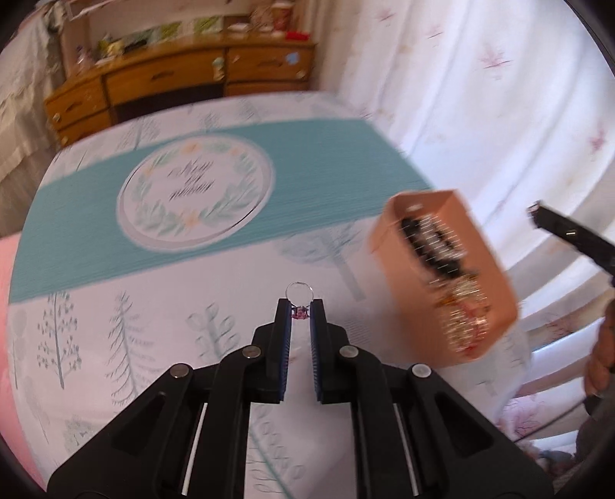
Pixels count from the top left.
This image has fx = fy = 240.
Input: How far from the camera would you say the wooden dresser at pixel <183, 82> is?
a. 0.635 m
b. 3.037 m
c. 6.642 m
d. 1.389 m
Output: a. 0.635 m
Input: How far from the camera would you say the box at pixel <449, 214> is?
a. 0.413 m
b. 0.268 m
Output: b. 0.268 m
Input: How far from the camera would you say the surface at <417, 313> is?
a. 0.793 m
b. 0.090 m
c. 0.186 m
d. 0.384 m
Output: c. 0.186 m
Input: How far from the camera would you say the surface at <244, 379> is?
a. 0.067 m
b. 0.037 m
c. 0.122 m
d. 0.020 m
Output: a. 0.067 m
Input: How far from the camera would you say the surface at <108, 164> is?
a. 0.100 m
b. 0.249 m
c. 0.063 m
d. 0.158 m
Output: b. 0.249 m
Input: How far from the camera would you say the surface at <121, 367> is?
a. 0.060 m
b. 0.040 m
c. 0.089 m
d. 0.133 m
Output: d. 0.133 m
